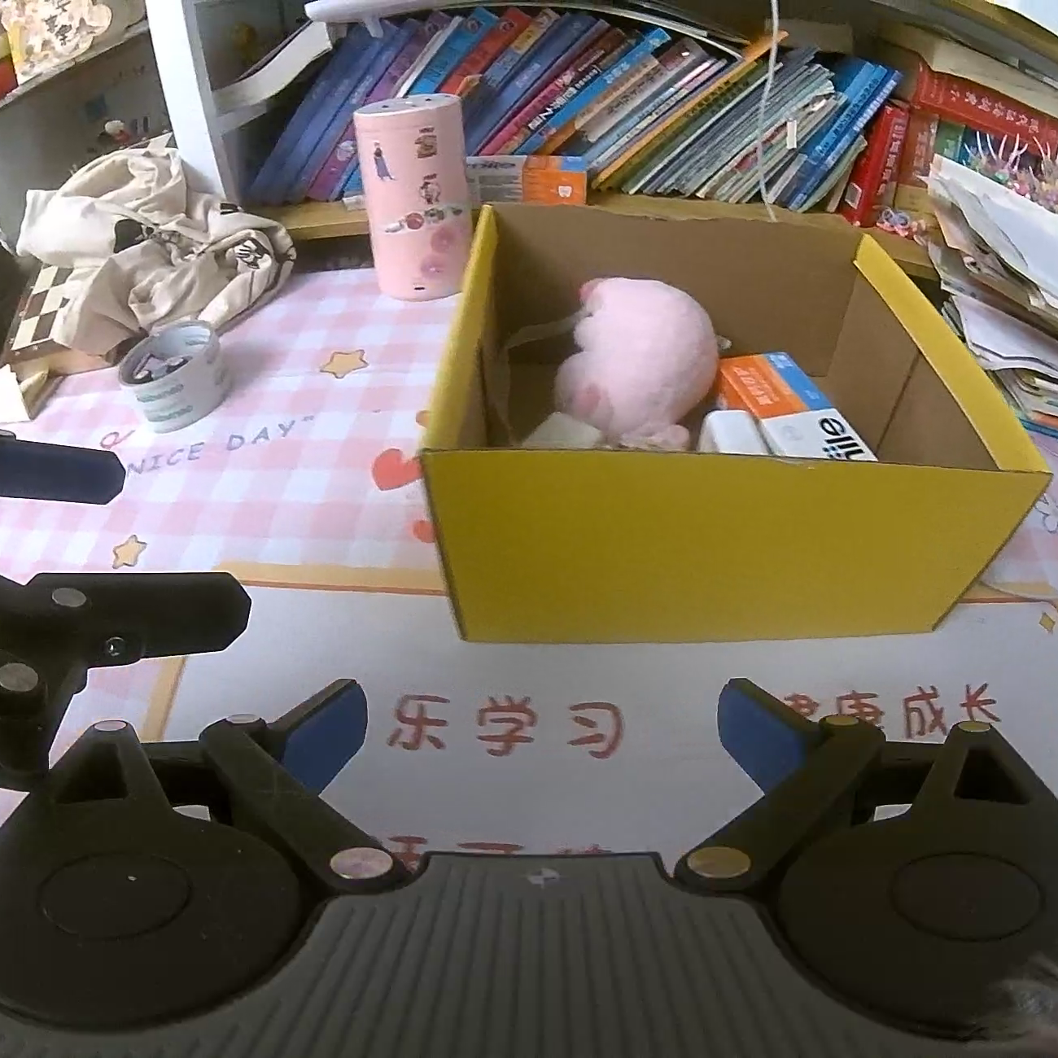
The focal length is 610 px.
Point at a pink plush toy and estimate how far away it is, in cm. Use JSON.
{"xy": [640, 358], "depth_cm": 30.3}
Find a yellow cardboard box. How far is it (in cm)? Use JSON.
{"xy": [722, 545], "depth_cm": 21.3}
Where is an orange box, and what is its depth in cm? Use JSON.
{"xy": [763, 382], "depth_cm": 32.4}
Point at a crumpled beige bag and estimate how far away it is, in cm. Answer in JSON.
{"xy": [151, 228], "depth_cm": 40.6}
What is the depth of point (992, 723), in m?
0.23
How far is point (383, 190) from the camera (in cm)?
39.2
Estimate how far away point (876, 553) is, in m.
0.21
